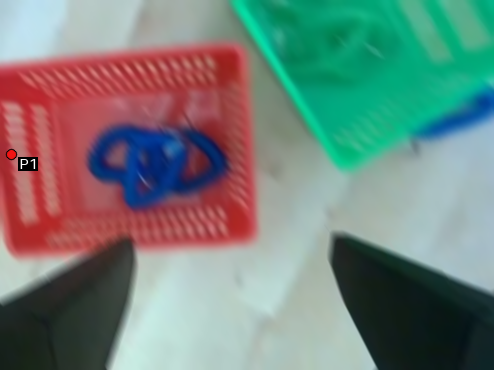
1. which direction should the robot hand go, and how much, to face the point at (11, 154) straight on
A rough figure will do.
5 inches left and 0 inches up
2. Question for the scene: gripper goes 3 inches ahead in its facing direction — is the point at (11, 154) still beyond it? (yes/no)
yes
